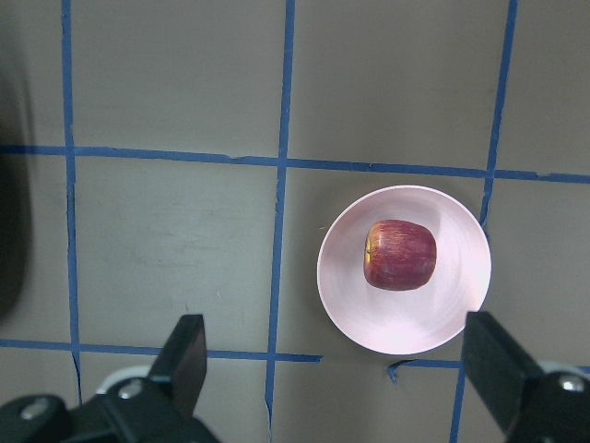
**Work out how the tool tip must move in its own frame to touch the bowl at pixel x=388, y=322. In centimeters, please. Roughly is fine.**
8 centimeters right, 15 centimeters down, 33 centimeters forward.

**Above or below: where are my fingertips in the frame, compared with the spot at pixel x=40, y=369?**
Above.

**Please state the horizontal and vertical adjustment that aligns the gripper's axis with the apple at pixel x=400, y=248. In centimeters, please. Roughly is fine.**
8 centimeters right, 4 centimeters down.

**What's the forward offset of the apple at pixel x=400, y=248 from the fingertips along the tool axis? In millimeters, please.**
266 millimeters.

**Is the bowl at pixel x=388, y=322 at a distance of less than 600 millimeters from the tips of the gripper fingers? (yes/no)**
Yes.

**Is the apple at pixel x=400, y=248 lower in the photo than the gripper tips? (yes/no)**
No.

